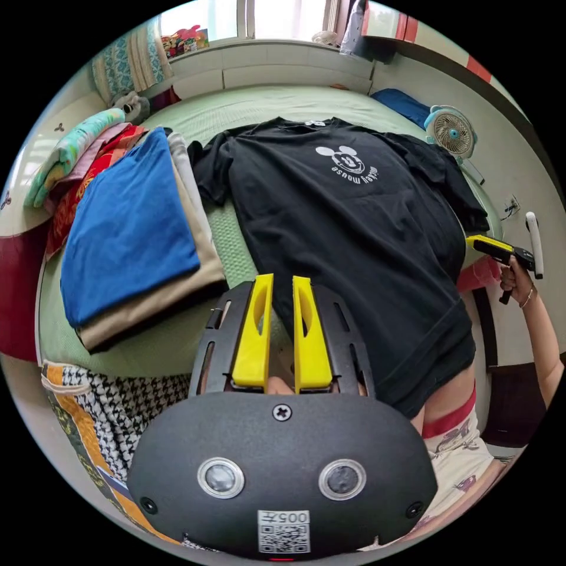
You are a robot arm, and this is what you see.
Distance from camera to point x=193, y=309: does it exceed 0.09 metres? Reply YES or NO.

YES

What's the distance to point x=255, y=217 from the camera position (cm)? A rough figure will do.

25 centimetres

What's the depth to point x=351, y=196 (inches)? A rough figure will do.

11 inches

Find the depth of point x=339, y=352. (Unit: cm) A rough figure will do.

7 centimetres

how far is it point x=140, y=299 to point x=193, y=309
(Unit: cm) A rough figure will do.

8 centimetres

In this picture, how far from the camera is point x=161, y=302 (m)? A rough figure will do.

0.17 metres

